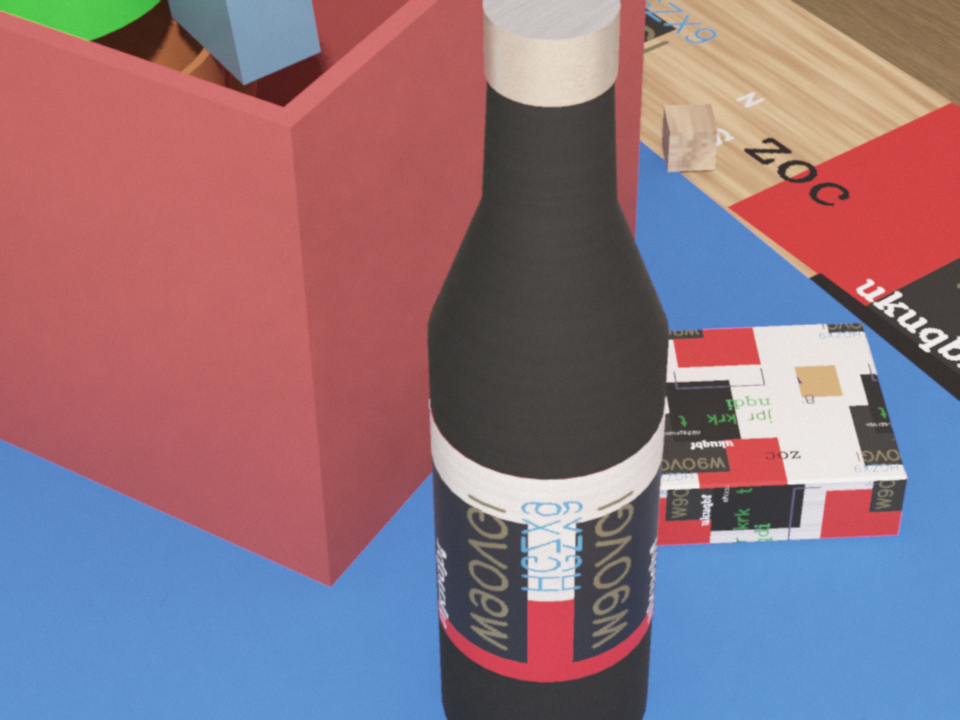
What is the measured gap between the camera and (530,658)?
0.552 meters

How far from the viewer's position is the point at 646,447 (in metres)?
0.518

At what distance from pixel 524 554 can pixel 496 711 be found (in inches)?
2.57

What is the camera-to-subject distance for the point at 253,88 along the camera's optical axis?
30.26 inches

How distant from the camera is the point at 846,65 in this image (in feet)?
2.815

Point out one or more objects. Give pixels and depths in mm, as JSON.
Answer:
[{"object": "bottle", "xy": [547, 393], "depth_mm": 492}, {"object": "box", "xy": [776, 437], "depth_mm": 649}]

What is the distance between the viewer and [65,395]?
655 mm

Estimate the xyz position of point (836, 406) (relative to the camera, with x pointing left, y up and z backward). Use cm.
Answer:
(-11.3, -1.5, -66.0)

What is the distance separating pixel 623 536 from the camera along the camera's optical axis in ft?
1.743

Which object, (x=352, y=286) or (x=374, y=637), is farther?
(x=374, y=637)

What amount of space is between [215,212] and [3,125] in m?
0.074

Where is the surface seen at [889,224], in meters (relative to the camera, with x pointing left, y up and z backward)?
(-0.152, 0.050, -0.777)

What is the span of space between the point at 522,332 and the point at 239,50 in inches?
8.12

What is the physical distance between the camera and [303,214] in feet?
1.798

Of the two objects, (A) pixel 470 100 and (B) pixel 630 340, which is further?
(A) pixel 470 100

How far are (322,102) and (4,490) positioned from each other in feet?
0.680

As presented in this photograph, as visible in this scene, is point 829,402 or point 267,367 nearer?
point 267,367

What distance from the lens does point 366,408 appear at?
0.619m
